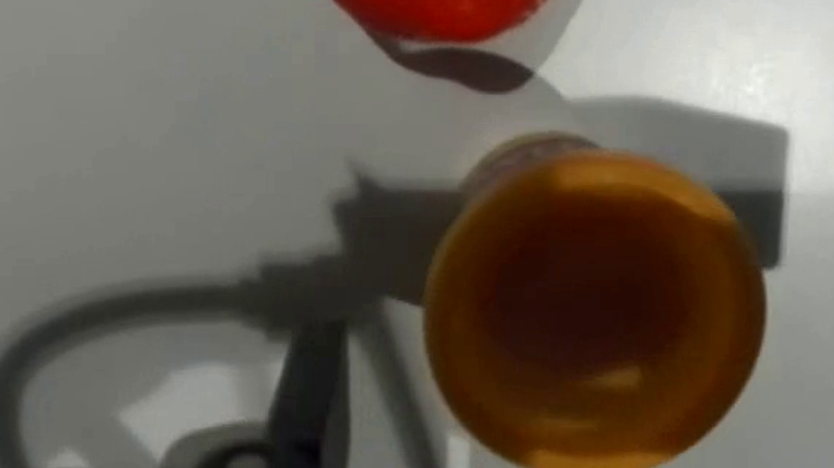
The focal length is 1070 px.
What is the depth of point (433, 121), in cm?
20.6
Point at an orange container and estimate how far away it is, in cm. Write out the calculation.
Position in the image: (597, 309)
Endpoints: (438, 247), (746, 382)
Size in pixels = √((746 − 438)² + (382 − 247)²) = 336 px
True size ≈ 5.2 cm
Depth = focal length × true size ÷ size in pixels = 1070 × 5.2 ÷ 336 = 16.6 cm
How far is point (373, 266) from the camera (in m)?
0.214
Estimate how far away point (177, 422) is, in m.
0.222
